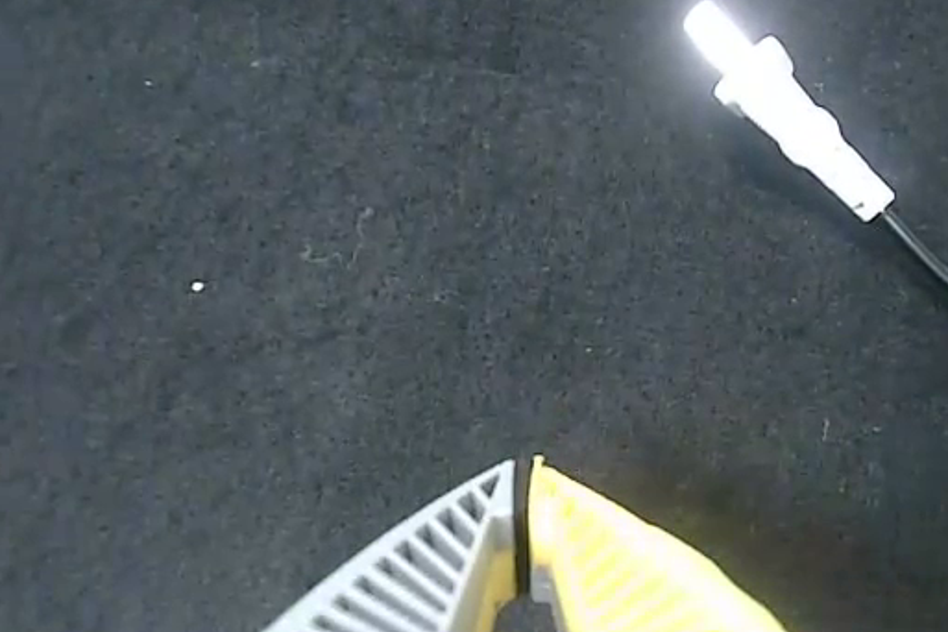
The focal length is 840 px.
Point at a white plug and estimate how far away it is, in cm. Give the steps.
Pixel: (760, 87)
Edges: (690, 12), (886, 208)
Span in the image = sqrt((886 - 690)**2 + (208 - 12)**2) = 277 px
Real span ~ 5.3 cm
Depth = focal length * real span / span in the image = 840 * 5.3 / 277 = 16.1 cm
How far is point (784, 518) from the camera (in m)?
0.151
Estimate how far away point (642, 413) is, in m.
0.157
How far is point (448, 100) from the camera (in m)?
0.179
